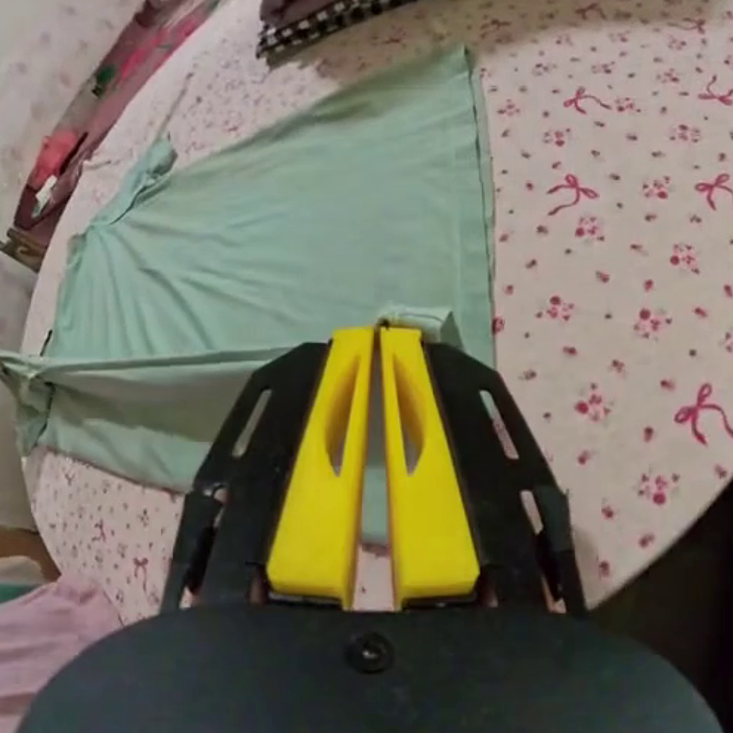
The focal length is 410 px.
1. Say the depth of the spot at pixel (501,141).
around 26.7cm
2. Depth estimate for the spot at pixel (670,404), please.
around 17.5cm
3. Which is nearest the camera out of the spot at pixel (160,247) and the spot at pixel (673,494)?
the spot at pixel (673,494)
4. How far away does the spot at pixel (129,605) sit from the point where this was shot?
around 33.1cm
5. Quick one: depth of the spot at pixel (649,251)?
around 19.8cm
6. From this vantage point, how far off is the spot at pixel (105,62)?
around 185.2cm
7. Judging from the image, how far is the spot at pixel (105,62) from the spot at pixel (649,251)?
around 303.3cm
